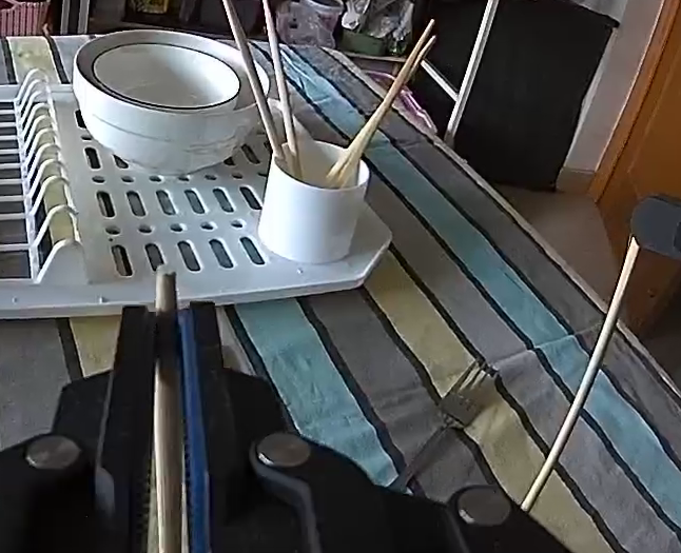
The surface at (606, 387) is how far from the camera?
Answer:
about 0.452 meters
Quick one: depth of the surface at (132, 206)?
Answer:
about 0.447 meters
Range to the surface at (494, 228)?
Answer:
about 0.582 meters
